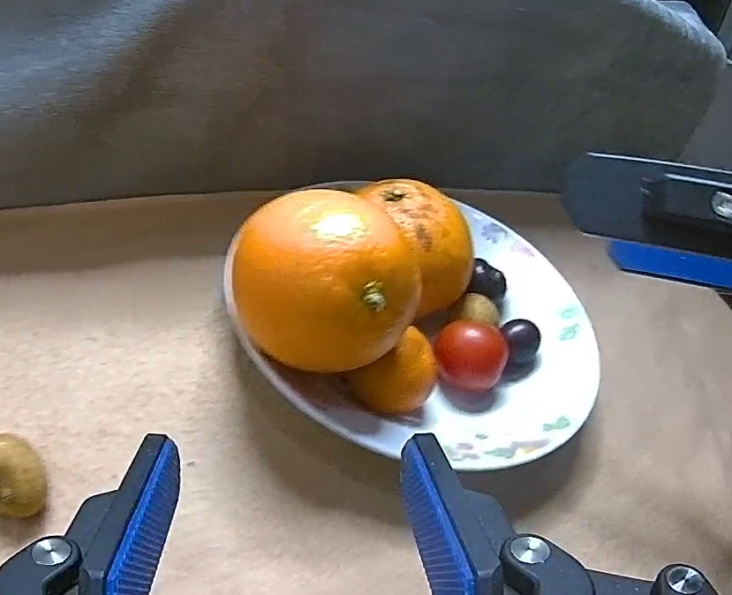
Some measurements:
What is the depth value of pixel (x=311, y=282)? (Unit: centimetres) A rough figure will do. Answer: approximately 16 centimetres
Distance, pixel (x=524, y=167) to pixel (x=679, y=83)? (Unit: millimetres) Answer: approximately 171 millimetres
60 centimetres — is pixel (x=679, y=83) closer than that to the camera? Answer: yes
